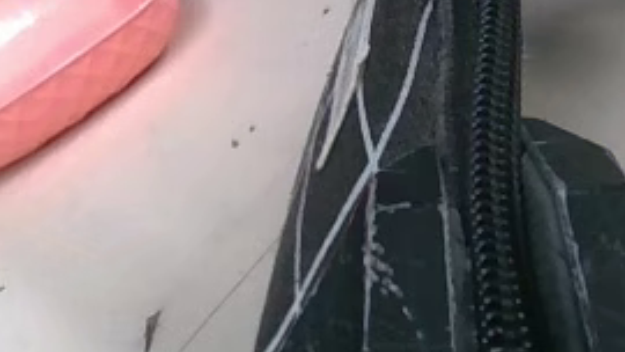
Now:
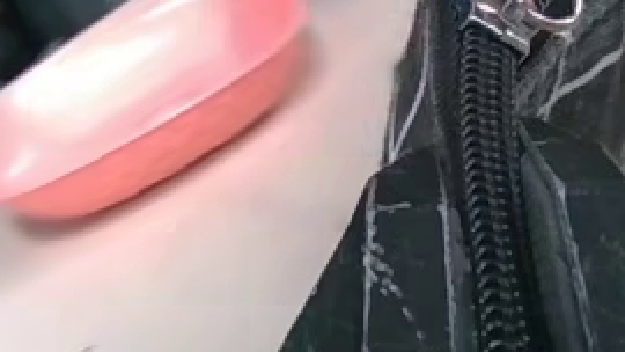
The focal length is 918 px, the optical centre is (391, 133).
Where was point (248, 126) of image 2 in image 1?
[139, 75]
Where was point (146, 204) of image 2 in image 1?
[47, 157]
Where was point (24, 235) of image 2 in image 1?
out of view
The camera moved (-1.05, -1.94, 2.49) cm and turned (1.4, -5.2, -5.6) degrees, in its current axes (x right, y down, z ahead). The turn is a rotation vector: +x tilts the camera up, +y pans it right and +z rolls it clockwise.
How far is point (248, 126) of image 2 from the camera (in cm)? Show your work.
Same point in image 1: (139, 75)
Lens distortion: small
Corrected for the turn = (139, 75) rotated by (-1.4, 5.2, 5.6) degrees = (232, 79)
Disparity in y = 79 − 126 = -47 px
Pixels from centre = 79 − 133 = -54 px
Depth = (focal length × move down − pixels from centre × move ahead) / disparity = (918 × (-1.94) − (-54) × 2.49) / (-47) = (-1780.92 − (-134.46)) / (-47) = -1646.46 / (-47) = 35.0 cm
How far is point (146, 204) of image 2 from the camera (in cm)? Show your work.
Same point in image 1: (47, 157)
Lens distortion: small
Corrected for the turn = (47, 157) rotated by (-1.4, 5.2, 5.6) degrees = (137, 150)
Disparity in y = 150 − 204 = -54 px
Pixels from centre = 150 − 133 = 17 px
Depth = (focal length × move down − pixels from centre × move ahead) / disparity = (918 × (-1.94) − 17 × 2.49) / (-54) = (-1780.92 − 42.33) / (-54) = -1823.25 / (-54) = 33.8 cm
